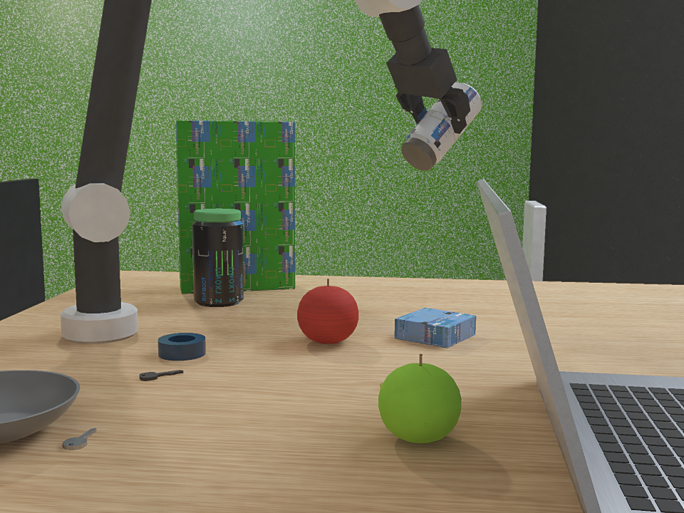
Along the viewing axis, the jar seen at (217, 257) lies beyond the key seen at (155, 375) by 12.7 inches.
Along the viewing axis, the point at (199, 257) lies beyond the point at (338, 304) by 8.6 inches.
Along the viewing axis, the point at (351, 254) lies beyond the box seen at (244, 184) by 120.2 inches.
